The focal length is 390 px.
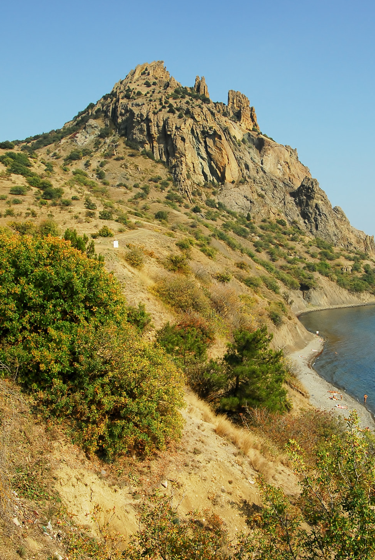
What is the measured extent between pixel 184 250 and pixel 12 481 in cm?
2829

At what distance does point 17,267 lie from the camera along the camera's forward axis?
12534 mm

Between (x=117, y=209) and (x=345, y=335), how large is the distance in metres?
35.0

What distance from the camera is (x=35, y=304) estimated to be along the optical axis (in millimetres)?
12010

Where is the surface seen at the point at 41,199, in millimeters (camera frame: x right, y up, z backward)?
(-14017, 7698, -39512)

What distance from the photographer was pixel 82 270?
12992 mm

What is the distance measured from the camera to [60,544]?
7366 millimetres

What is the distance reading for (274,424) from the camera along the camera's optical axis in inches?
663

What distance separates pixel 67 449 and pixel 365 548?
769 centimetres

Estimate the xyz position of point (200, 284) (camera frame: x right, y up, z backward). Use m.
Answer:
(1.06, -0.45, -30.29)

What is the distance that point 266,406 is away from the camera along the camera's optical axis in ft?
57.6

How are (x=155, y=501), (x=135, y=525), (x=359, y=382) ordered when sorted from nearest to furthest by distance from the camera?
(x=155, y=501)
(x=135, y=525)
(x=359, y=382)

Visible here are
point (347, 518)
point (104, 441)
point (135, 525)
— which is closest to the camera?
point (347, 518)

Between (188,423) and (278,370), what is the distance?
6.70 meters

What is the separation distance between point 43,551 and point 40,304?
6.85 m

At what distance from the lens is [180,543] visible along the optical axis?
19.8 ft

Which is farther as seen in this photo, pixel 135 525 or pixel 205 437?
pixel 205 437

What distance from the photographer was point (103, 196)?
5503cm

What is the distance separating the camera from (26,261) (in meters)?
12.4

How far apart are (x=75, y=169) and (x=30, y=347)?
229 ft

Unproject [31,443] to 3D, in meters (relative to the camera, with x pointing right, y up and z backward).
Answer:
(-3.73, -3.96, -9.35)

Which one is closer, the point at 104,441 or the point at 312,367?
the point at 104,441

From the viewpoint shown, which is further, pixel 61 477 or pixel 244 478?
pixel 244 478
